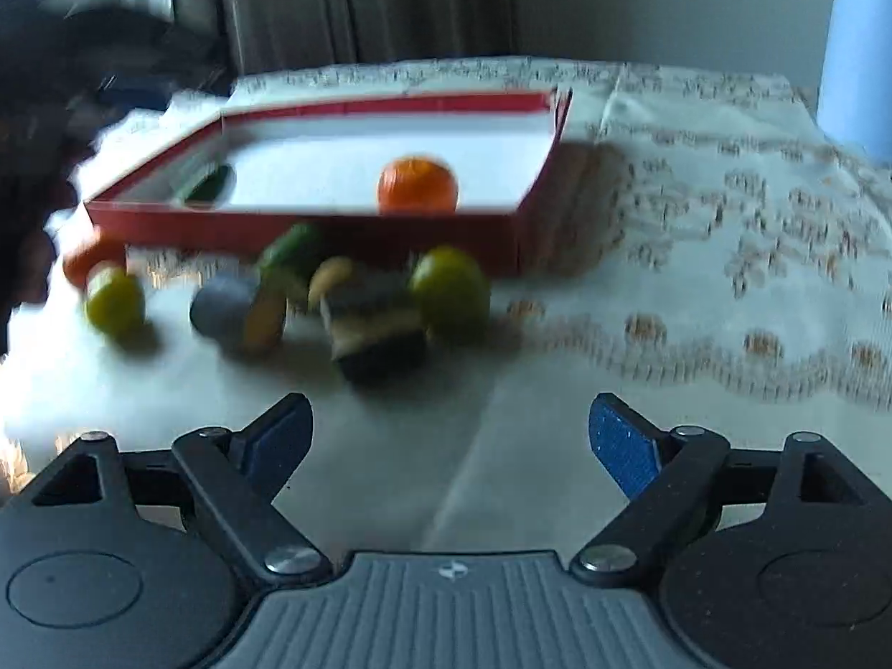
Tell me the distance between the green round fruit @ x=450, y=289 and the orange @ x=422, y=185. (Unit: centimetres) A rough figure will do. Just the number.
Answer:
9
gripper aperture needed for the green round fruit @ x=450, y=289 in centimetres? A rough figure will do. Just the number.
Answer:
3
How far is the green round fruit @ x=450, y=289 from me, looking through this camera in centimetres? A rough figure will do. Just the number.
Answer:
21
